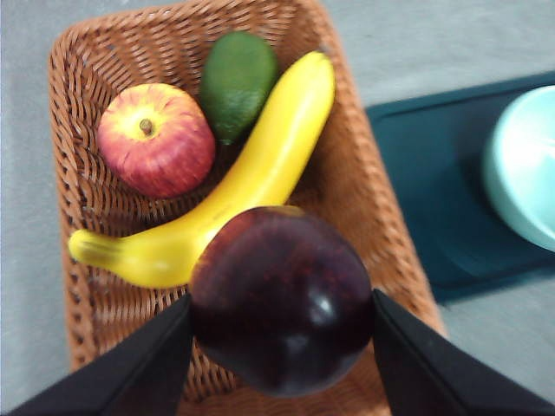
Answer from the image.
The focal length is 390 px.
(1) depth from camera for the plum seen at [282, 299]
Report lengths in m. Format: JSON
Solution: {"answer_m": 0.099}
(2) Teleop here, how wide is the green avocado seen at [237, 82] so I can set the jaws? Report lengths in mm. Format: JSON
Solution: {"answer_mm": 46}
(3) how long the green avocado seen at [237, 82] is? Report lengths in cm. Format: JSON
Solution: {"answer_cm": 7.4}
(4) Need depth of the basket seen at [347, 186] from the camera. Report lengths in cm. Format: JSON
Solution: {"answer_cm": 26.7}
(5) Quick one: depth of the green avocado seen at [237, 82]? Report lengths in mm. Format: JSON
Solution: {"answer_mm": 259}
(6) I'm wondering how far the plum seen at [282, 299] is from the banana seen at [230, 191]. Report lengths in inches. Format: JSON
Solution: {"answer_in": 6.4}
